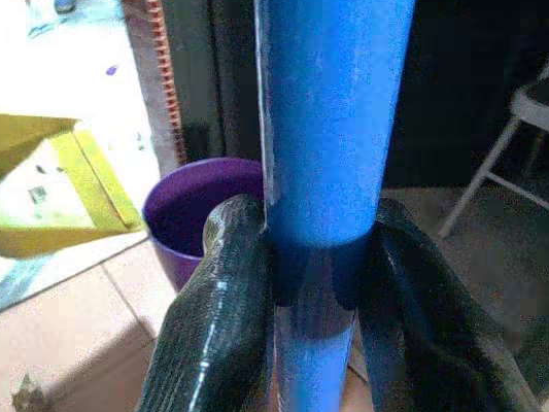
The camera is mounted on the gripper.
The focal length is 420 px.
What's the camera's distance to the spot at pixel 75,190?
66.7 cm
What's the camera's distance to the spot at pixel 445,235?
110.0 cm
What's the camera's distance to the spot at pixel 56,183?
67.0 cm
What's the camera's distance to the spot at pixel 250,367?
5.8 cm
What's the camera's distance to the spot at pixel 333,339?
9.8 cm
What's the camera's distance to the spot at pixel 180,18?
89.1 cm
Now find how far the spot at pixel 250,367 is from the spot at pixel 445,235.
113.7 cm
